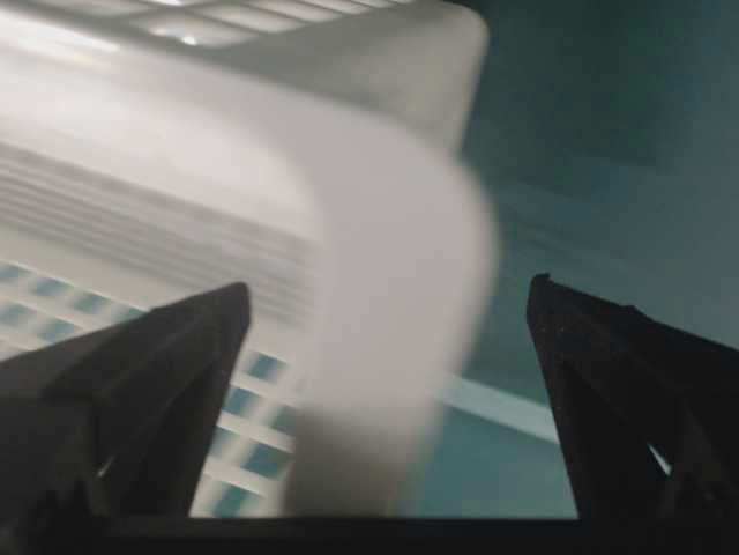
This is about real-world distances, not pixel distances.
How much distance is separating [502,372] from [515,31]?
0.10 meters

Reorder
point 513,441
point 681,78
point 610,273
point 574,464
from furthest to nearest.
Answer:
point 513,441 → point 610,273 → point 681,78 → point 574,464

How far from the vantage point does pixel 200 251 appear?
0.776 feet

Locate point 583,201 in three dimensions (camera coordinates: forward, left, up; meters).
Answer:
(0.192, -0.056, 0.022)

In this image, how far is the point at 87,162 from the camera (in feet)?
0.77

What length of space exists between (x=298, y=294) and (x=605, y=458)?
0.411ft

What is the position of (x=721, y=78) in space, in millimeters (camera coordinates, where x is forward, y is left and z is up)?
(167, -79, 47)

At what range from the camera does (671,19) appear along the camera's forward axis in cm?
16.4

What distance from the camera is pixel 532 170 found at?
0.19 meters

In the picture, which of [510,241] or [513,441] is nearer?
[510,241]

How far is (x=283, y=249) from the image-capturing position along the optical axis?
22.6 centimetres

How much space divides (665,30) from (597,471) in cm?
10.0

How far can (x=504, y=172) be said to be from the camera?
7.68 inches

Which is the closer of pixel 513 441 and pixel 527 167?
pixel 527 167

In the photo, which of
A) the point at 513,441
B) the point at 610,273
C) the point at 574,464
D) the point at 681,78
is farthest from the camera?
the point at 513,441

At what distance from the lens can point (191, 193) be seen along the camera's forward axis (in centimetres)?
22.7

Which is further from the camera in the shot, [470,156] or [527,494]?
[527,494]

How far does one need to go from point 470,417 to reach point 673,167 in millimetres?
103

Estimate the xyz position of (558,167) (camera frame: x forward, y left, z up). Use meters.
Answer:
(0.190, -0.049, 0.031)

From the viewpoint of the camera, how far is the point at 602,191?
0.19m

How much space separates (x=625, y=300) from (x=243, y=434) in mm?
110

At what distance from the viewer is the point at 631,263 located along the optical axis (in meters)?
0.20

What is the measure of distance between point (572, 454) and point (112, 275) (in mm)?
168
